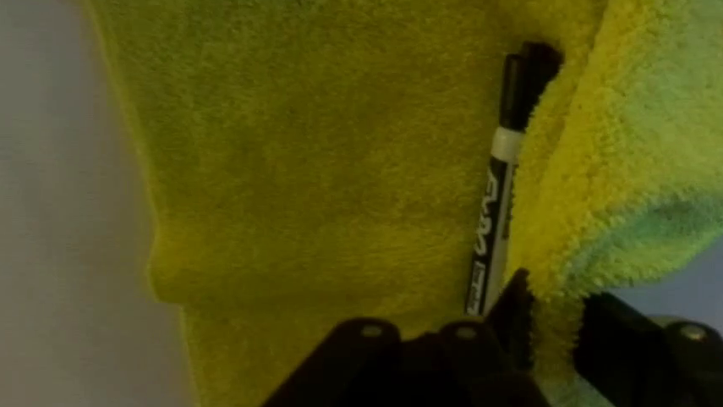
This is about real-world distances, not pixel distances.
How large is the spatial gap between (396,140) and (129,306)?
14.2 cm

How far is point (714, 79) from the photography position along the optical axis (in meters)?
0.144

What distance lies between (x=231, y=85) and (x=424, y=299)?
111 mm

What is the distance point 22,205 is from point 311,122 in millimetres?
132

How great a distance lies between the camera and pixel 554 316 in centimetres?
14.4

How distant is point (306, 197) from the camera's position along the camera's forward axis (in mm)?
246

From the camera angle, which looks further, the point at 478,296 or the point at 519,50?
the point at 478,296

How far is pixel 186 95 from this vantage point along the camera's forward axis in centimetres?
24.3

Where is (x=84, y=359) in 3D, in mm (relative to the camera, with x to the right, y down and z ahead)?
(-125, 71, 298)

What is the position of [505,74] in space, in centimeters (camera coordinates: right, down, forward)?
(5.0, -4.5, 21.4)

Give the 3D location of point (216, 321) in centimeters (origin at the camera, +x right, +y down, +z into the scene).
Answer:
(-6.1, 5.1, 27.4)

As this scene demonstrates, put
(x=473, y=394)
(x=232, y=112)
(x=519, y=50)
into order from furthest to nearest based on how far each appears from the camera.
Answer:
(x=232, y=112), (x=519, y=50), (x=473, y=394)

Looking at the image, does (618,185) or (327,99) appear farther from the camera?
(327,99)

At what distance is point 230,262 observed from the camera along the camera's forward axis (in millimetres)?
262

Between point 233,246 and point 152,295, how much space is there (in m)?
0.047

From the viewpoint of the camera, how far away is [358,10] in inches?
8.59

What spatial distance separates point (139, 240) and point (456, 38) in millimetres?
155

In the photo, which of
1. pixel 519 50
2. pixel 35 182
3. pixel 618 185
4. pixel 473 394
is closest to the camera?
pixel 473 394

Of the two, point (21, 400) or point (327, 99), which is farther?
point (21, 400)

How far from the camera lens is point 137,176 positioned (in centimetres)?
26.0

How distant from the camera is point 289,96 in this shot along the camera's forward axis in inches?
9.22

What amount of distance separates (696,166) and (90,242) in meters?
0.236

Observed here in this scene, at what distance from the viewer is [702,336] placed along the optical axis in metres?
0.116
